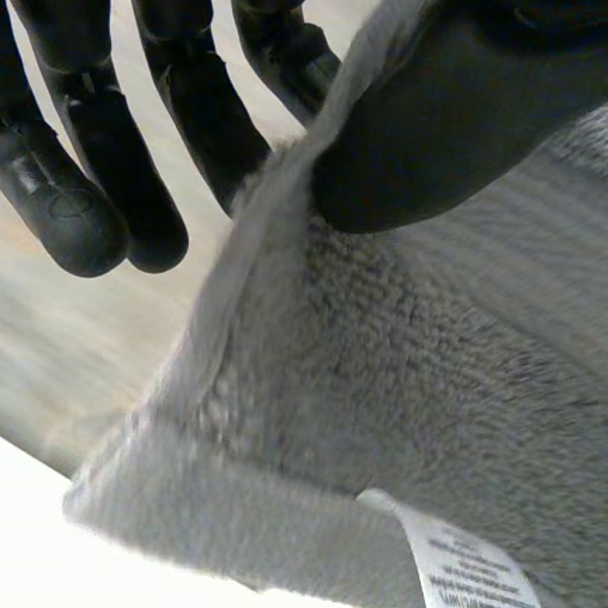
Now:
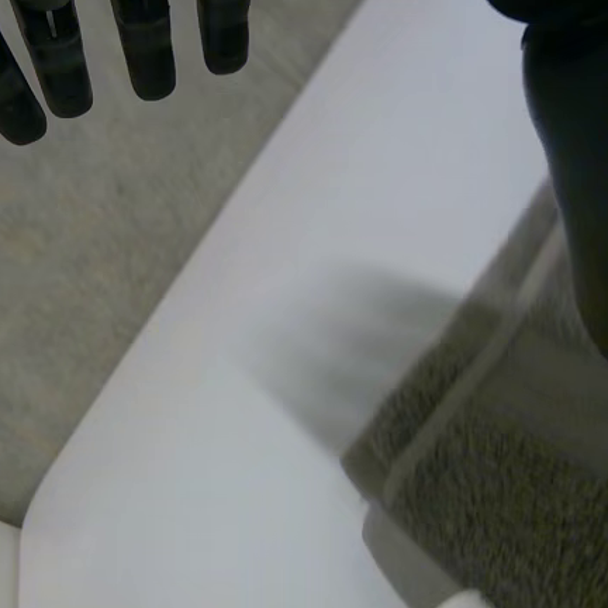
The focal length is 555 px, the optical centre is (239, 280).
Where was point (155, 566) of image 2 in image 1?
out of view
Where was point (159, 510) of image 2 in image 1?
out of view
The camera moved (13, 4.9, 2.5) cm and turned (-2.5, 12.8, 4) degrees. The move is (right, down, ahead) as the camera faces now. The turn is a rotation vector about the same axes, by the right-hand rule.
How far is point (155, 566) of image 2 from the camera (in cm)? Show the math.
Match in image 1: out of view, so can't triangulate
Depth ~ 31.6 cm
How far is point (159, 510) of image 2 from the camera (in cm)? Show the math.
Match in image 1: out of view, so can't triangulate
Depth ~ 35.0 cm
